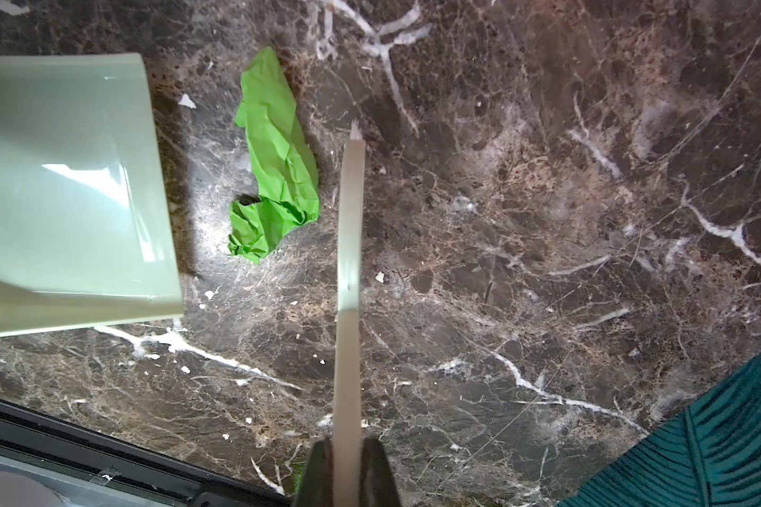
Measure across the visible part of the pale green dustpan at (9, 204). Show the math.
Real span ≈ 13.7 cm
Edge pixels: (7, 57), (11, 334)
Span in the image = √((11 − 7)² + (334 − 57)²) = 277 px
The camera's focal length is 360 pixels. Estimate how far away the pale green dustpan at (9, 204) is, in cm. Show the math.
Depth = focal length × real span / span in the image = 360 × 13.7 / 277 = 17.8 cm
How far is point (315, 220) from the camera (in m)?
0.206
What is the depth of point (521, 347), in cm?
27.8
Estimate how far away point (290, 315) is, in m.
0.250
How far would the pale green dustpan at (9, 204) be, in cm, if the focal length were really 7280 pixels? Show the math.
Depth = focal length × real span / span in the image = 7280 × 13.7 / 277 = 360.1 cm
